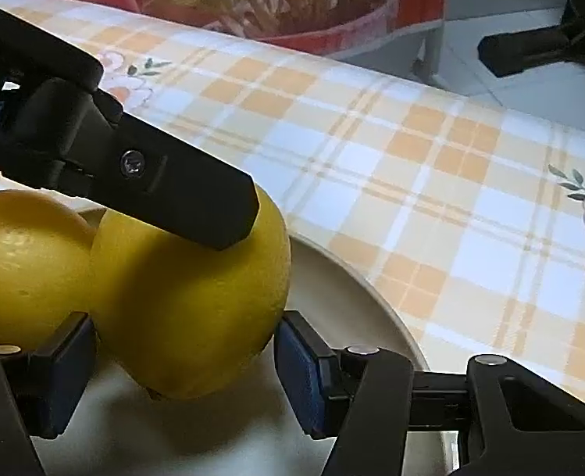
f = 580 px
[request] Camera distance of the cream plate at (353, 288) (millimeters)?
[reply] 186 millimetres
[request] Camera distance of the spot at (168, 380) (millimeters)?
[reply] 130 millimetres
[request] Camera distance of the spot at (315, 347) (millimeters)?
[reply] 116 millimetres
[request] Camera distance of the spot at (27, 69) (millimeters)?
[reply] 66 millimetres
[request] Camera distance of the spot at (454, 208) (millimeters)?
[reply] 246 millimetres
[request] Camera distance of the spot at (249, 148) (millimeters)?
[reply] 273 millimetres
